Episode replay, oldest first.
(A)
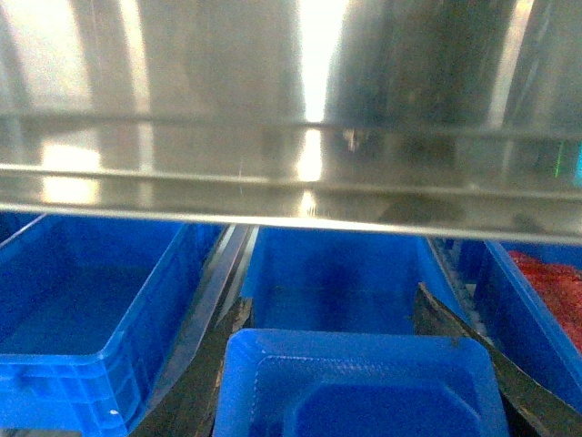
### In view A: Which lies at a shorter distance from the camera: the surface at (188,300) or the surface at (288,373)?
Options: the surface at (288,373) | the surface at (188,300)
the surface at (288,373)

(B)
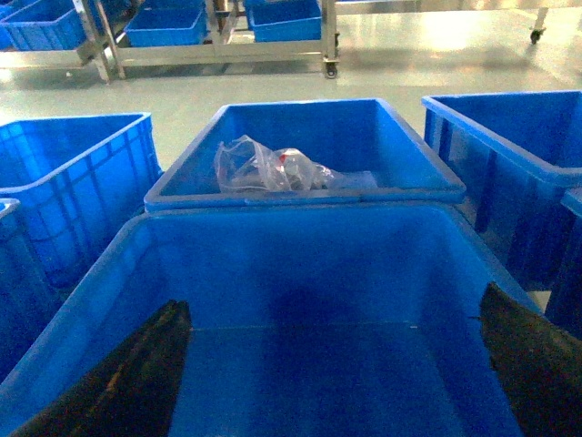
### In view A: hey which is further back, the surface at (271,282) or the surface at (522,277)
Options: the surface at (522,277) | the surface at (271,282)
the surface at (271,282)

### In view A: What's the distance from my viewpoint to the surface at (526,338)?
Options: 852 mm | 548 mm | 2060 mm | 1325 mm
548 mm

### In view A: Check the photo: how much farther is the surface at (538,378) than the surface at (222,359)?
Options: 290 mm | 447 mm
447 mm

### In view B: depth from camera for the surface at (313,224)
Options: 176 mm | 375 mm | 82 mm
375 mm

